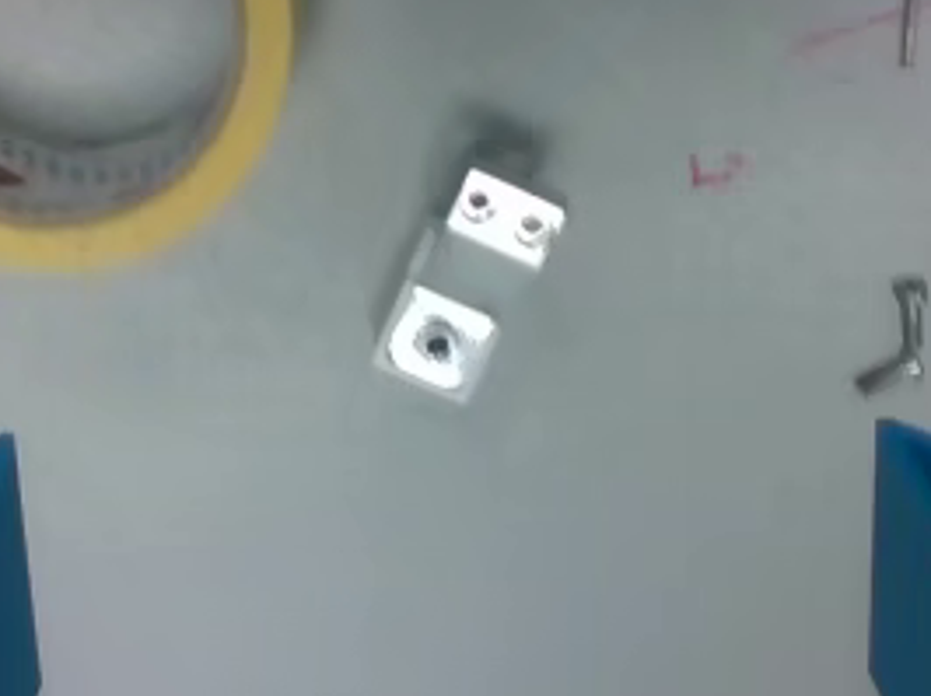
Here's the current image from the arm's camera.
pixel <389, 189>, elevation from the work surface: 0.0 centimeters
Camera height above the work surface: 44.5 centimeters
